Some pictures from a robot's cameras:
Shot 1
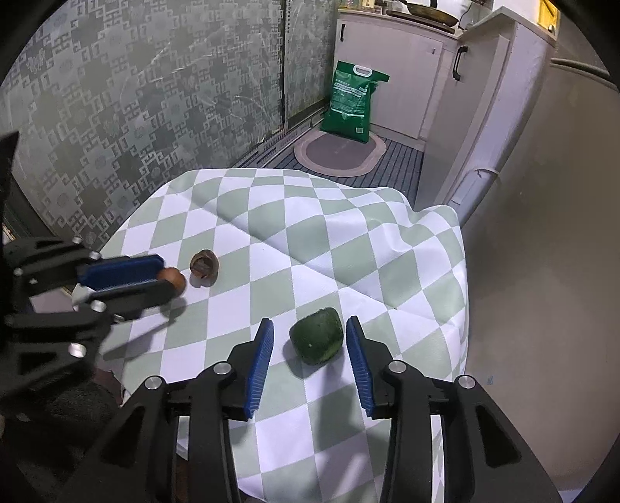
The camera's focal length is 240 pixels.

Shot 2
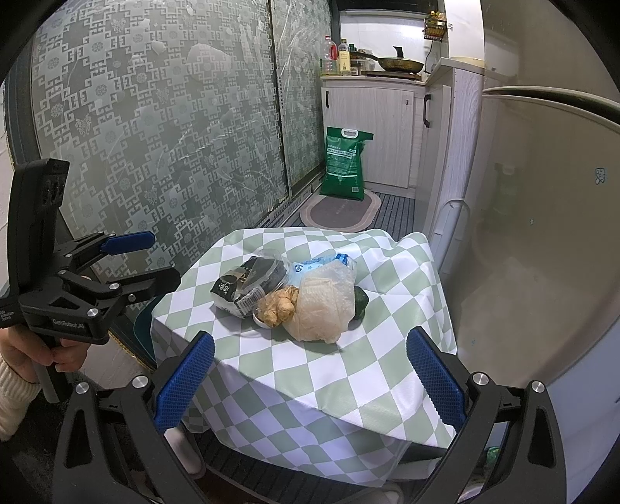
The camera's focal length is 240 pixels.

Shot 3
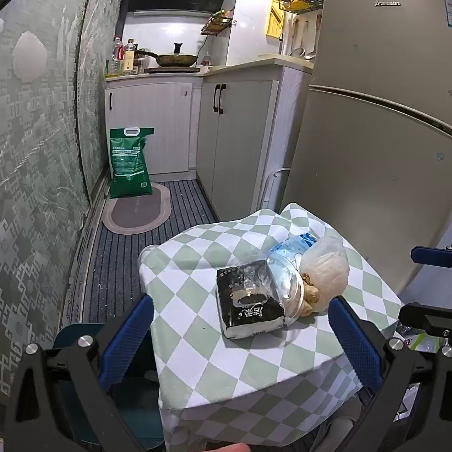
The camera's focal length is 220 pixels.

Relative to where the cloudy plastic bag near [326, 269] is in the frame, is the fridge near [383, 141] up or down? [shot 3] Up.
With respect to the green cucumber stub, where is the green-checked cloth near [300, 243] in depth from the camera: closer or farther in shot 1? Farther.
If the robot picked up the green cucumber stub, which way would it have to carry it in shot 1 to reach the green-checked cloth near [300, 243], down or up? Up.
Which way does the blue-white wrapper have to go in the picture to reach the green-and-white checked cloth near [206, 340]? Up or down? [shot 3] Down.
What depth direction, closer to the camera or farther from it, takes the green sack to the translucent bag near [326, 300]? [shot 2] Closer.
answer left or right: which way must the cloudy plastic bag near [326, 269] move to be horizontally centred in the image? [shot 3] Left.
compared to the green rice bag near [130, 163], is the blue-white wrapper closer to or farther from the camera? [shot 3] Closer.
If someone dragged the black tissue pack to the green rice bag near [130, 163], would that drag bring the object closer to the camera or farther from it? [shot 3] Farther.
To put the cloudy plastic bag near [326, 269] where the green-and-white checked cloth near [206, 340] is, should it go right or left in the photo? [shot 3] Left.
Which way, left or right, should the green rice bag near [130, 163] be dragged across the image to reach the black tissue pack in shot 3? Right.
